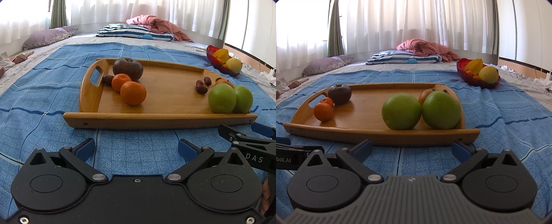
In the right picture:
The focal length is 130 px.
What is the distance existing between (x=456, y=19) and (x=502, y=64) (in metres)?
0.867

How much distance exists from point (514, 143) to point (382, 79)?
0.511 m

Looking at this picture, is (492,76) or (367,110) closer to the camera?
(367,110)

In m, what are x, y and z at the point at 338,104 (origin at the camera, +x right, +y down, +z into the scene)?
(-0.188, -0.014, 0.290)

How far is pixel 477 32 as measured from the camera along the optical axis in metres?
1.409

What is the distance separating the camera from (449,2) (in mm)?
1243

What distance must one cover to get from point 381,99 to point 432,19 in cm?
165.1

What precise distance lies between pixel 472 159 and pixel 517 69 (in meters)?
1.548

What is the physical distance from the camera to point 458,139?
0.573 ft

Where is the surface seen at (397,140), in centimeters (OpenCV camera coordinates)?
(-2.1, 4.3, 17.5)

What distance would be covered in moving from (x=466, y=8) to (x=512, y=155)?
6.582ft

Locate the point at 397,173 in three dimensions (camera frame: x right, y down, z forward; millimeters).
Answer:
(-18, 75, 138)

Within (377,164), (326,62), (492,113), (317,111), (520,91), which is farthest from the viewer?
(326,62)

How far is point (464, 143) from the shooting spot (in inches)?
7.05

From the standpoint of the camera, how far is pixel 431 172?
137 mm

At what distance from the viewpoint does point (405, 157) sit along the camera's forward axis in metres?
0.163

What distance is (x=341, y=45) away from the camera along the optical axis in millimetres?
1450

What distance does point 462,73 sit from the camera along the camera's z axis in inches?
19.86

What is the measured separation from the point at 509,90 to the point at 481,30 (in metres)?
1.559

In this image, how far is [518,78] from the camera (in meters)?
0.700

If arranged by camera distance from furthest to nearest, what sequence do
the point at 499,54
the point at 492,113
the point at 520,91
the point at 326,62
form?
the point at 499,54 → the point at 326,62 → the point at 520,91 → the point at 492,113

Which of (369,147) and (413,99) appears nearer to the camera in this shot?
(369,147)

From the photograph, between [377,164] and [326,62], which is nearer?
[377,164]
